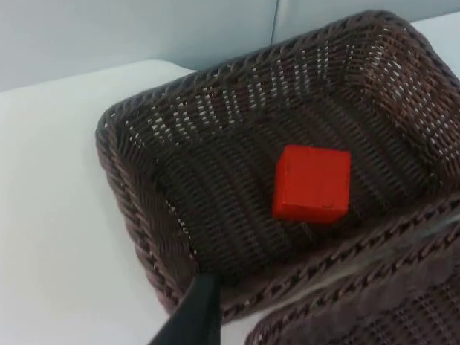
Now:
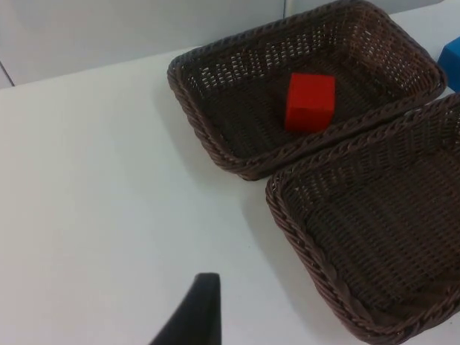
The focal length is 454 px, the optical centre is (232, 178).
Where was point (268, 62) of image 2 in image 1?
[251, 105]
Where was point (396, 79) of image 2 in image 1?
[433, 140]
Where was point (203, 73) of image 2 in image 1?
[154, 126]
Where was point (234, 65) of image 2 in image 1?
[201, 112]
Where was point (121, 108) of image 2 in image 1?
[36, 164]
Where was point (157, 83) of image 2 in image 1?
[91, 122]
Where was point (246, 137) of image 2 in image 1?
[216, 228]
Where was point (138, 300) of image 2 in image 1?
out of view
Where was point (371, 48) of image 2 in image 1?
[399, 88]
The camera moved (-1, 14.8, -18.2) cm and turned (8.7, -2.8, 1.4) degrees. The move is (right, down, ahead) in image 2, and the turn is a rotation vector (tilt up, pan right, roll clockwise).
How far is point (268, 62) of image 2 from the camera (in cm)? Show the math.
In image 1: (251, 105)
Lens distortion: small
Corrected for the turn = (251, 105) rotated by (-8.7, 2.8, -1.4) degrees = (272, 174)
Disparity in y = 174 - 62 = 112 px
Pixels from centre = 174 - 178 = -4 px
Depth = (focal length * move down - pixels from centre * move ahead) / disparity = (454 * 14.8 - (-4) * (-18.2)) / 112 = (6719.2 - 72.8) / 112 = 6646.4 / 112 = 59.3 cm
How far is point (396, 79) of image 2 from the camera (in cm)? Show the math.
In image 1: (433, 140)
Lens distortion: small
Corrected for the turn = (433, 140) rotated by (-8.7, 2.8, -1.4) degrees = (460, 204)
Disparity in y = 204 - 79 = 125 px
Pixels from centre = 204 - 178 = 26 px
Depth = (focal length * move down - pixels from centre * move ahead) / disparity = (454 * 14.8 - 26 * (-18.2)) / 125 = (6719.2 - (-473.2)) / 125 = 7192.4 / 125 = 57.5 cm
